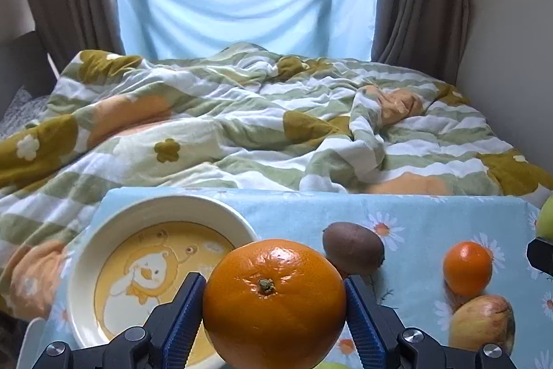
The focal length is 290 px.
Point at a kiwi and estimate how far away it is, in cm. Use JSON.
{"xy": [353, 247], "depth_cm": 25.6}
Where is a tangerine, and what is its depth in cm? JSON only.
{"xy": [467, 264], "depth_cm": 22.8}
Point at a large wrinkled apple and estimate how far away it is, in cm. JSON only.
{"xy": [485, 319], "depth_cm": 16.6}
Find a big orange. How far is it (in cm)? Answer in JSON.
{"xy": [273, 302], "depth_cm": 9.0}
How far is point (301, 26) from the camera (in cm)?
123.1
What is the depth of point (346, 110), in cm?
81.8
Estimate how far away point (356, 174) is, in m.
0.58
